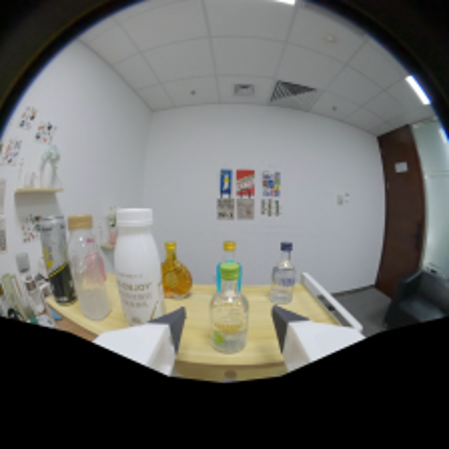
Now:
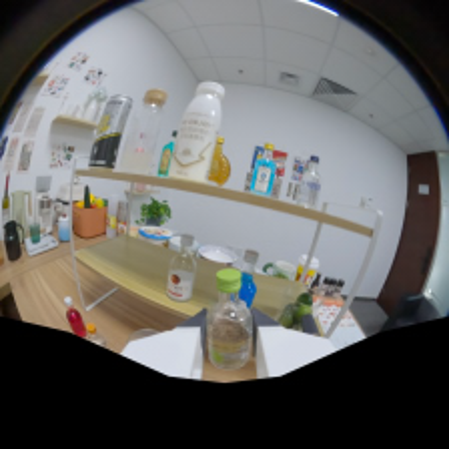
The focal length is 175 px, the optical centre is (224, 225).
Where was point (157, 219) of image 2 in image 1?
hidden
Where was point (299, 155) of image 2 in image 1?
[267, 169]
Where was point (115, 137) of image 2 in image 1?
[64, 269]
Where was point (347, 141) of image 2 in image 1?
[313, 141]
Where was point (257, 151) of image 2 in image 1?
[223, 175]
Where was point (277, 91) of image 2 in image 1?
[233, 105]
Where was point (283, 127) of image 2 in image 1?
[245, 143]
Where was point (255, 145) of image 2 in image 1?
[220, 168]
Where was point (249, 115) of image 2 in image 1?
[208, 138]
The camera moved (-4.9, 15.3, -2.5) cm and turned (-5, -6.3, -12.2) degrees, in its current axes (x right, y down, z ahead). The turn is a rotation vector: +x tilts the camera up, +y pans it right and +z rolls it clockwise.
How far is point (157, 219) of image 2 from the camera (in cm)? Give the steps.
Match in image 1: hidden, so can't triangulate
Estimated depth ≈ 144.2 cm
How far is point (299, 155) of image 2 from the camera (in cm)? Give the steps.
Match in image 1: (267, 169)
Lens distortion: too large to triangulate
Estimated depth ≈ 179.9 cm
